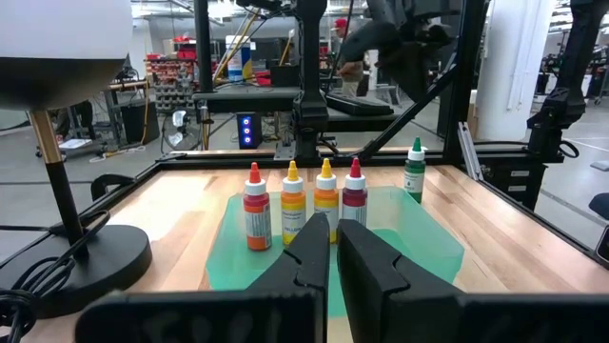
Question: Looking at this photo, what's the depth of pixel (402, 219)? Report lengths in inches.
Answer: 18.8

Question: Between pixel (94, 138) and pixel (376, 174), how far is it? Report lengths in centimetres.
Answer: 457.5

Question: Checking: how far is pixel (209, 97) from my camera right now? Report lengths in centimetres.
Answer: 109.6

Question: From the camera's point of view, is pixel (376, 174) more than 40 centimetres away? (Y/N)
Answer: Y

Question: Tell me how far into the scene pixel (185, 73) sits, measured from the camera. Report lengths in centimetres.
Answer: 415.2

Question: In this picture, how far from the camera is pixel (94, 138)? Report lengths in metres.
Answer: 4.133

